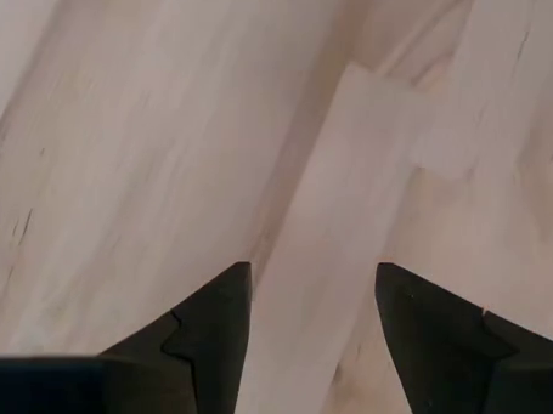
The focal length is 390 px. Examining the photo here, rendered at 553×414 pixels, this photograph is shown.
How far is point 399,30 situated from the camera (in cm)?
19.0

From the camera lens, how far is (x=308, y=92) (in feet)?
0.610

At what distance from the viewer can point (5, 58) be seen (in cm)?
18.4

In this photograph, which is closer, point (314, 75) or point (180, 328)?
point (180, 328)

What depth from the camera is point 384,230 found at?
18.1 cm

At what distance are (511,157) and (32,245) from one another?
226 millimetres

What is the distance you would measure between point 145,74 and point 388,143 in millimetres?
118

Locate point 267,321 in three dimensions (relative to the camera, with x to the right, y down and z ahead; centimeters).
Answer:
(-0.4, 5.1, 17.6)

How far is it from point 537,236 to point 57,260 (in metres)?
0.222

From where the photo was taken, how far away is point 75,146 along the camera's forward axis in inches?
7.12

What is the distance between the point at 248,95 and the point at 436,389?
0.148 metres

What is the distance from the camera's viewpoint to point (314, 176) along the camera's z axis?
0.183 meters

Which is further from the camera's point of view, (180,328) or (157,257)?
(157,257)

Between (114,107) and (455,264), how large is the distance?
174 millimetres

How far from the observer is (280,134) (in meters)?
0.184

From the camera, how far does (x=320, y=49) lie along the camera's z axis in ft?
0.616

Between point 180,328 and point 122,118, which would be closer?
point 180,328

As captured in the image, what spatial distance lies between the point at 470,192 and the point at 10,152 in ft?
0.702

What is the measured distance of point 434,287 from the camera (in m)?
0.086

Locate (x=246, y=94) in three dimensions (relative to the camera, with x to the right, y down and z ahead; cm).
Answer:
(-1.4, -5.3, 18.5)

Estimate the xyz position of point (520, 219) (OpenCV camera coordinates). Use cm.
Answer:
(11.5, 0.6, 18.3)
